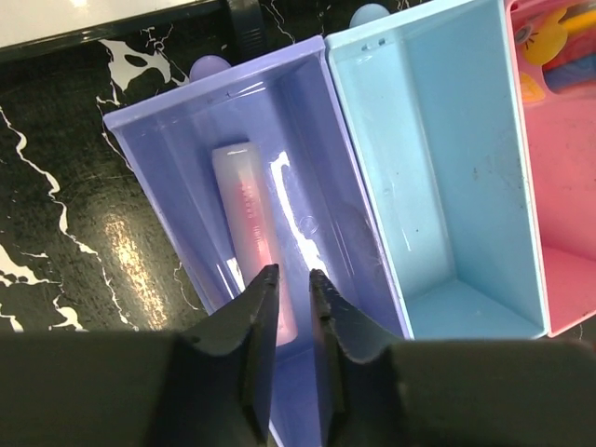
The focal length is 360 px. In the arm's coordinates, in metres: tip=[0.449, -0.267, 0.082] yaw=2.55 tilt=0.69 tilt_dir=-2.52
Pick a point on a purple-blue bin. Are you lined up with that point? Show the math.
Purple-blue bin: at (274, 101)
Spot straight below the gripper: (270, 244)
Error right in the image: about 0.004 m
Error up in the image: about 0.074 m
Image right, in the arm's axes = (cos(yaw), sin(yaw)) = (cos(2.55), sin(2.55)) = (-0.830, 0.558)
Image up, in the arm's axes = (-sin(yaw), cos(yaw)) = (-0.558, -0.830)
Move = error right * image right + error up * image up = 0.004 * (-0.830, 0.558) + 0.074 * (-0.558, -0.830) = (-0.045, -0.059) m
New position = tip + move = (0.449, -0.267) + (-0.045, -0.059) = (0.404, -0.326) m
Length of the move = sqrt((-0.045)^2 + (-0.059)^2) = 0.074 m
Lined up (within 0.02 m)? 0.074 >= 0.02, so no
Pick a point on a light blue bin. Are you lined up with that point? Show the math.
Light blue bin: at (423, 74)
Spot straight below the gripper: (270, 244)
Error right in the image: about 0.086 m
Error up in the image: about 0.091 m
Image right, in the arm's axes = (cos(yaw), sin(yaw)) = (cos(2.55), sin(2.55)) = (-0.830, 0.558)
Image up, in the arm's axes = (-sin(yaw), cos(yaw)) = (-0.558, -0.830)
Move = error right * image right + error up * image up = 0.086 * (-0.830, 0.558) + 0.091 * (-0.558, -0.830) = (-0.122, -0.028) m
New position = tip + move = (0.449, -0.267) + (-0.122, -0.028) = (0.327, -0.295) m
Length of the move = sqrt((-0.122)^2 + (-0.028)^2) = 0.125 m
Lined up (within 0.02 m)? 0.125 >= 0.02, so no
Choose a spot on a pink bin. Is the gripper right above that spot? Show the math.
Pink bin: at (553, 32)
Spot straight below the gripper: (270, 244)
Error right in the image: about 0.100 m
Error up in the image: about 0.097 m
Image right, in the arm's axes = (cos(yaw), sin(yaw)) = (cos(2.55), sin(2.55)) = (-0.830, 0.558)
Image up, in the arm's axes = (-sin(yaw), cos(yaw)) = (-0.558, -0.830)
Move = error right * image right + error up * image up = 0.100 * (-0.830, 0.558) + 0.097 * (-0.558, -0.830) = (-0.137, -0.025) m
New position = tip + move = (0.449, -0.267) + (-0.137, -0.025) = (0.312, -0.292) m
Length of the move = sqrt((-0.137)^2 + (-0.025)^2) = 0.139 m
Lined up (within 0.02 m)? 0.139 >= 0.02, so no
